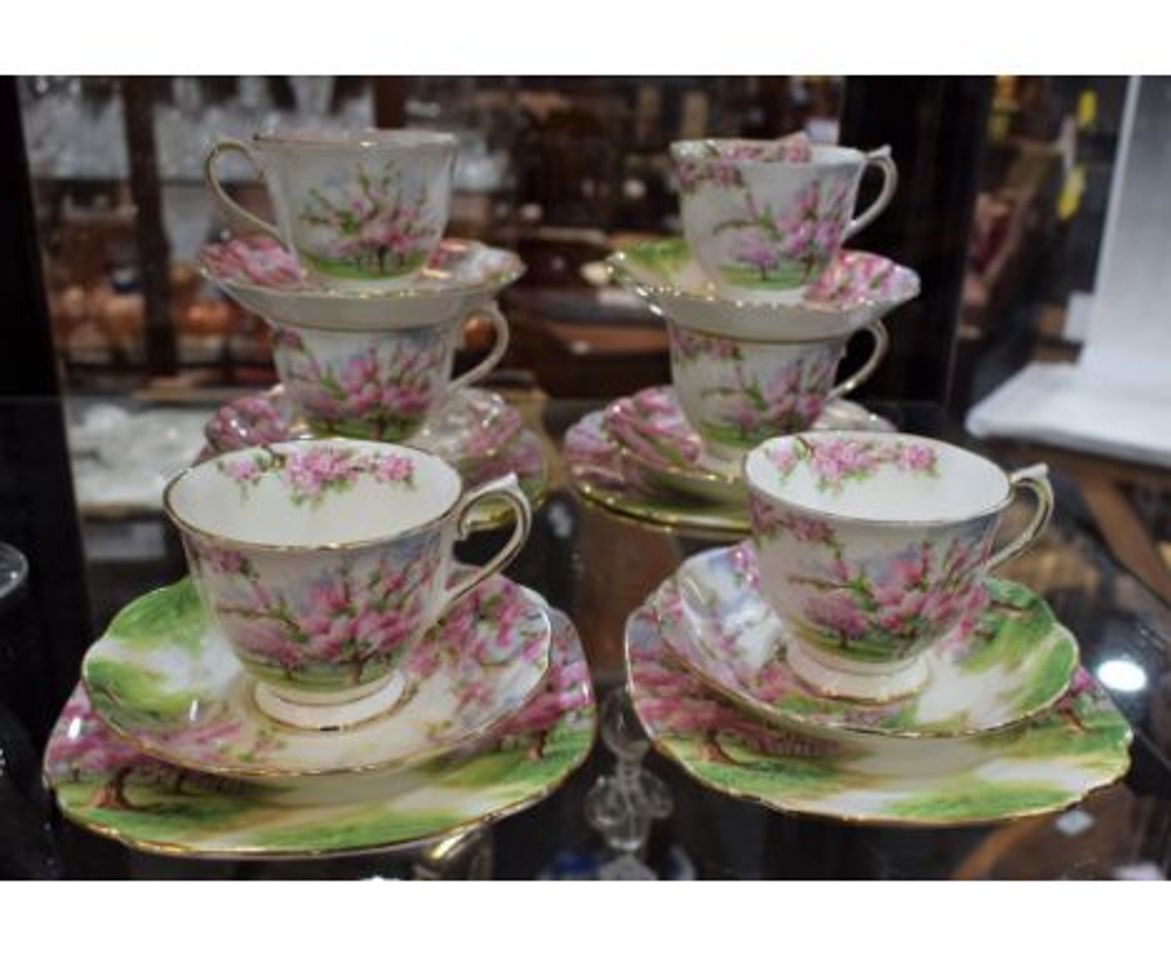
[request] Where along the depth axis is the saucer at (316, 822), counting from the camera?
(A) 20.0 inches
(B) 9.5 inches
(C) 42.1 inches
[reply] (A) 20.0 inches
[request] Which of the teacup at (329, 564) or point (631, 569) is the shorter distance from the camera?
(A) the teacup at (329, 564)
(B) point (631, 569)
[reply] (A) the teacup at (329, 564)
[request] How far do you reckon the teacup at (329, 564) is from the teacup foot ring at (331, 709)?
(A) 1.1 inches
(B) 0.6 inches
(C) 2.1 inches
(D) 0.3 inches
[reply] (C) 2.1 inches
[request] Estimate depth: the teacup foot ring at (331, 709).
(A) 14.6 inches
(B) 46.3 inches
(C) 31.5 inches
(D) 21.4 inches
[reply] (D) 21.4 inches
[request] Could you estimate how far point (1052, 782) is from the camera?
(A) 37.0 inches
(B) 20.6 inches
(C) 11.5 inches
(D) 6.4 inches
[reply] (B) 20.6 inches
